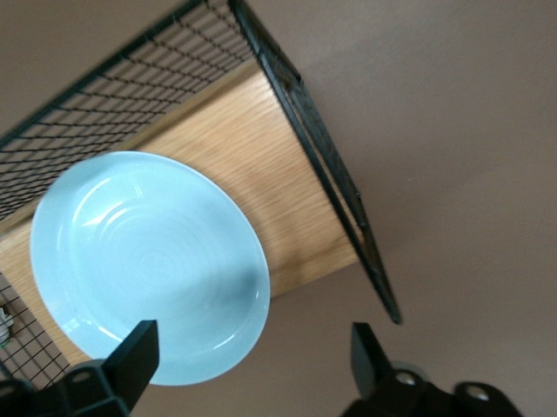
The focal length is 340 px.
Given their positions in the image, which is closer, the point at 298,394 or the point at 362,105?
the point at 362,105

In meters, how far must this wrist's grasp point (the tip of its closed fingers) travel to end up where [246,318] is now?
0.089

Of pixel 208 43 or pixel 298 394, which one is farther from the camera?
pixel 298 394

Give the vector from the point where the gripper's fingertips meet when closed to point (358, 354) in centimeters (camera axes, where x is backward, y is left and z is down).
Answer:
(2.8, -4.2, -0.1)

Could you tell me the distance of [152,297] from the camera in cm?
26.0

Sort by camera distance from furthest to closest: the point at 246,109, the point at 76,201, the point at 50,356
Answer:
the point at 50,356
the point at 76,201
the point at 246,109

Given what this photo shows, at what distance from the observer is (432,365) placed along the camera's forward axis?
16.74 inches

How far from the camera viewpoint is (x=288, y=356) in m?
0.454

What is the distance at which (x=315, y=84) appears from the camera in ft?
1.180

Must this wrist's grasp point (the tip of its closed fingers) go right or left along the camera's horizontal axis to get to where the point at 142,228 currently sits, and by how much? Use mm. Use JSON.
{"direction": "left", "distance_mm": 91}

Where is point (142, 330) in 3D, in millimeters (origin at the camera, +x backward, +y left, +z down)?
(-137, 57, 50)

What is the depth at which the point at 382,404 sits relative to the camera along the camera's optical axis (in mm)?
92

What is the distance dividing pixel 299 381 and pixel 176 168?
0.368m

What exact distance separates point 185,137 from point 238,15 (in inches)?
4.48

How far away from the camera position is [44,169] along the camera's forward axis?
0.922 ft

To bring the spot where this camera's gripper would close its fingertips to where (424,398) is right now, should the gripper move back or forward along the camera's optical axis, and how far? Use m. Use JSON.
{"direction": "back", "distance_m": 0.065}

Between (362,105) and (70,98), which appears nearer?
(70,98)

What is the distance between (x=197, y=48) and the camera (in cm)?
35.9

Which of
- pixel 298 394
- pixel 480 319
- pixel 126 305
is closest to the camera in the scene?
pixel 126 305

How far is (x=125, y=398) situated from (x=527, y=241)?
0.414 metres

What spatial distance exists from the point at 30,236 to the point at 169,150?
0.145 m

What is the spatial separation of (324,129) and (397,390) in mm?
302

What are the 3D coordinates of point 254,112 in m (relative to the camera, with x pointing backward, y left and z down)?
(-0.220, 0.017, -0.064)

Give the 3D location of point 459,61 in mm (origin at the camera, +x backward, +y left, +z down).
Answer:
(-334, -178, -149)

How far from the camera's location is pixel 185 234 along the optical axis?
0.243m

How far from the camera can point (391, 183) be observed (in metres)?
0.375

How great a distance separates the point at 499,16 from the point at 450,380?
0.418 metres
